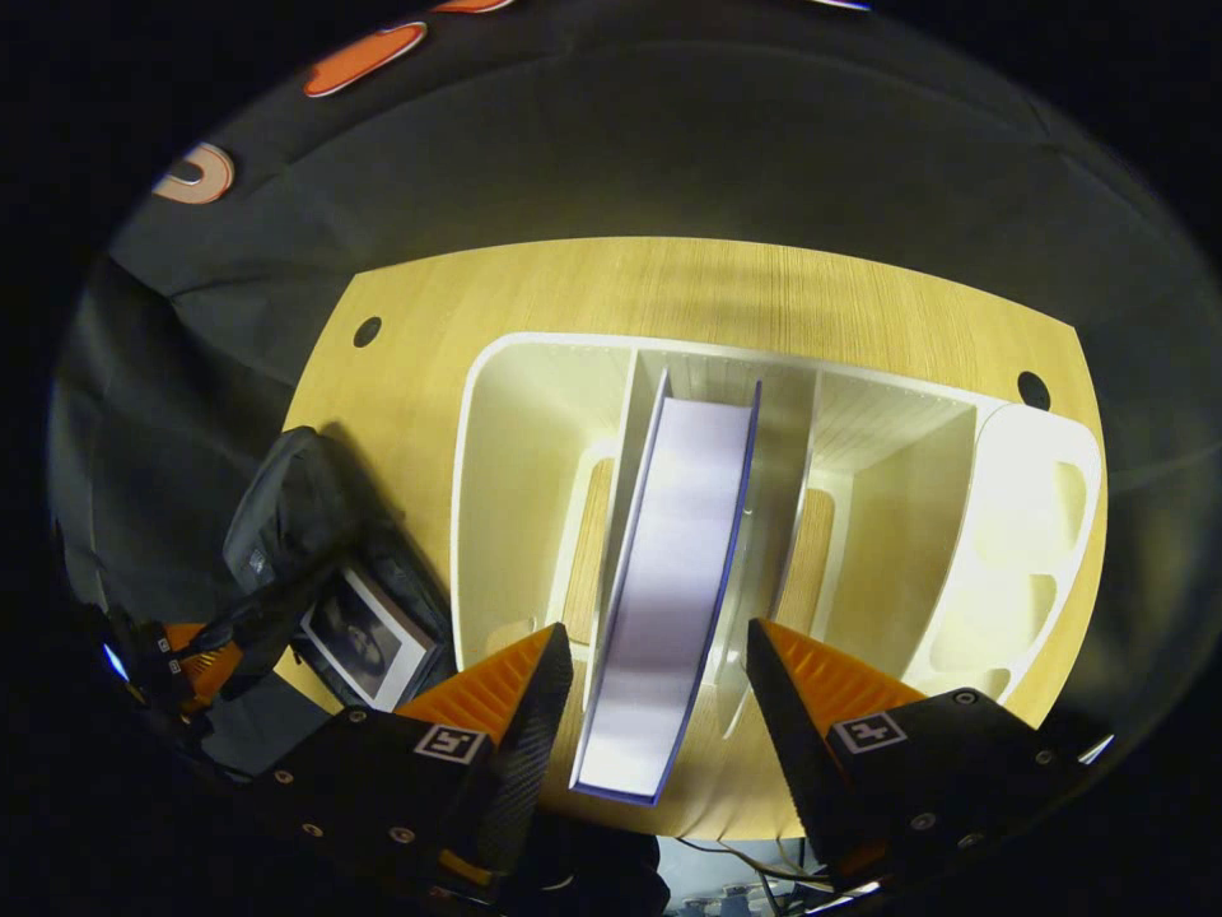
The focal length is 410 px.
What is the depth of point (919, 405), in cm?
15.7
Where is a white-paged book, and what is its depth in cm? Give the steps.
Position in the image: (676, 552)
Opposite edges: (616, 576), (722, 601)
Span in the image = √((722 − 616)² + (601 − 576)²) = 109 px
Actual span ≈ 2.9 cm
Distance from the camera = focal length × actual span / span in the image = 410 × 2.9 / 109 = 10.9 cm
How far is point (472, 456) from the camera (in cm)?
20.3
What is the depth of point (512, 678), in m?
0.102
